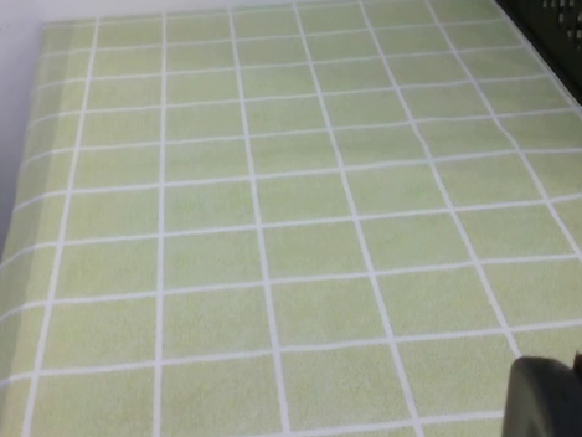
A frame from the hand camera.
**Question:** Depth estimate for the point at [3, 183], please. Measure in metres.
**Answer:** 0.622 metres

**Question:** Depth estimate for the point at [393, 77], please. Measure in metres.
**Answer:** 0.480 metres

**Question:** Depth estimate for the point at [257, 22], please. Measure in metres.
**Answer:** 0.543 metres

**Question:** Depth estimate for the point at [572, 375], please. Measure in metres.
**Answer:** 0.106 metres

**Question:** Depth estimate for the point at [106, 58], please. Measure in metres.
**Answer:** 0.504 metres

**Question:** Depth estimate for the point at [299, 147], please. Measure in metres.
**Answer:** 0.421 metres

